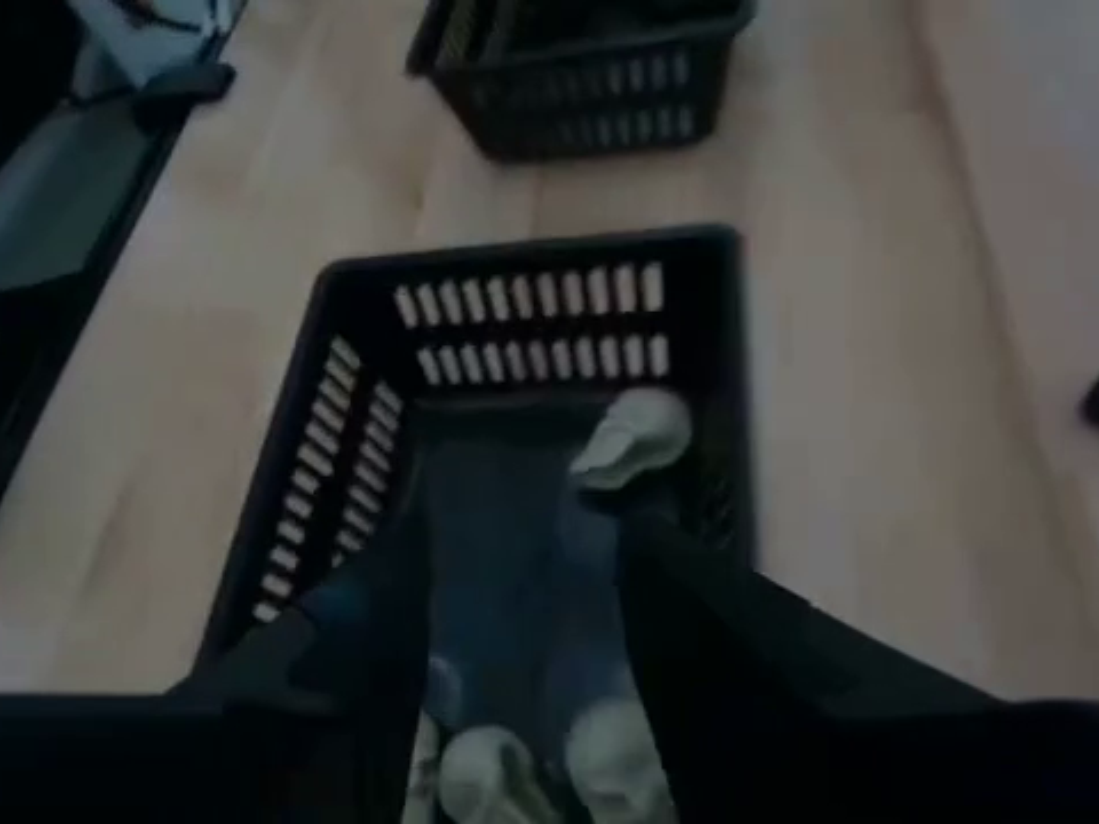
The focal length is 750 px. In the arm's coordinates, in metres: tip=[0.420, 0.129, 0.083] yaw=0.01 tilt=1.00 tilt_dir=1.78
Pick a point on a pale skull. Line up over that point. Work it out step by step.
Pale skull: pixel (612, 758)
Where the gripper would land: (600, 698)
Offset right in the picture ~ 0.004 m
Offset up in the picture ~ -0.018 m
Picture right, in the arm's axes = (cos(yaw), sin(yaw)) = (cos(0.01), sin(0.01)) = (1.000, 0.010)
Picture up, in the arm's axes = (-sin(yaw), cos(yaw)) = (-0.010, 1.000)
Move = offset right * picture right + offset up * picture up = 0.004 * (1.000, 0.010) + (-0.018) * (-0.010, 1.000) = (0.004, -0.018) m
Target = tip + move = (0.420, 0.129) + (0.004, -0.018) = (0.424, 0.111) m
Distance to move = sqrt(0.004**2 + (-0.018)**2) = 0.018 m
Lined up to begin with (within 0.02 m)? 0.018 < 0.02, so yes
